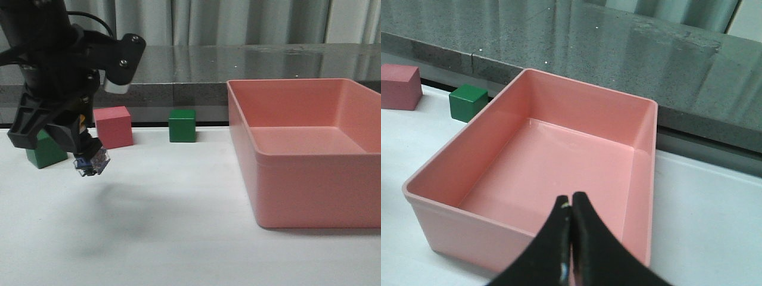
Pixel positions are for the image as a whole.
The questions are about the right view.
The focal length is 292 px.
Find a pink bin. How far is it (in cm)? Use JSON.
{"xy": [530, 178], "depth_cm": 43.9}
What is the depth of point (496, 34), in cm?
64.9
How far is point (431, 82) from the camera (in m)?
0.610
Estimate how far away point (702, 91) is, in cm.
58.1
